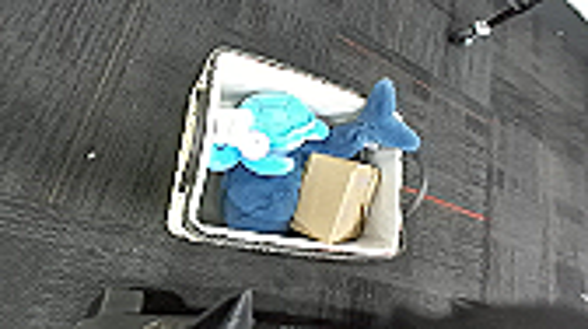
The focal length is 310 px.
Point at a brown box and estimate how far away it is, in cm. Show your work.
Location: (334, 197)
Edge pixels: (326, 239), (346, 157)
Span in pixels = √((346 − 326)² + (239 − 157)²) = 84 px
Real span ≈ 13.5 cm
Depth = focal length × real span / span in pixels = 310 × 13.5 / 84 = 49.8 cm
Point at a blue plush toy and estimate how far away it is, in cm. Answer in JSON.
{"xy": [264, 131], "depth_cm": 51.9}
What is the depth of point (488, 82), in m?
1.084
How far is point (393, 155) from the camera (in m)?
0.613
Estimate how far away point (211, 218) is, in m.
0.598
